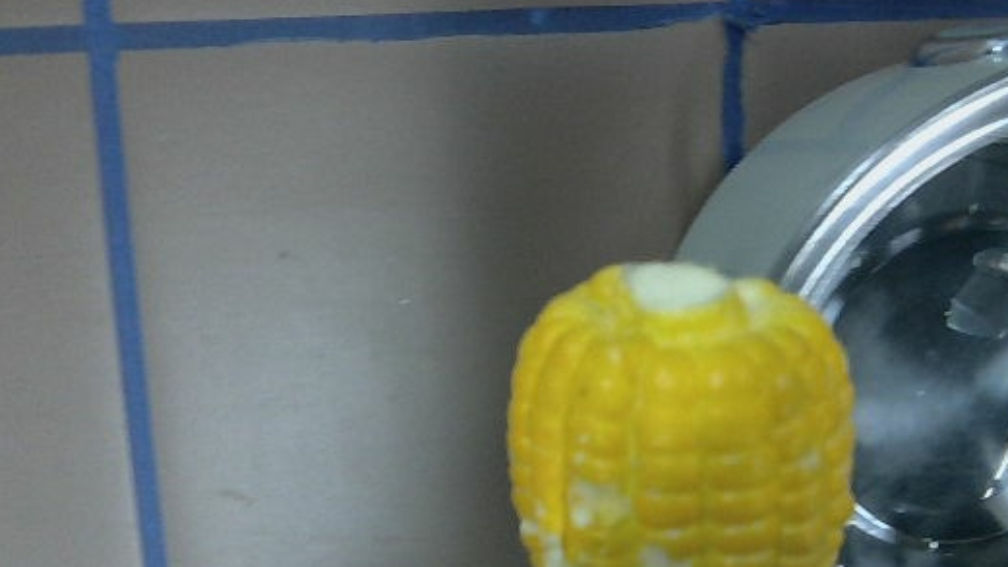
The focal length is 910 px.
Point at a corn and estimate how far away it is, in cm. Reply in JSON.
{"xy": [683, 399], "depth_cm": 11.2}
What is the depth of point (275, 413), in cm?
32.3
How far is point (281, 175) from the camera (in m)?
0.307
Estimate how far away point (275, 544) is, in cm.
33.3
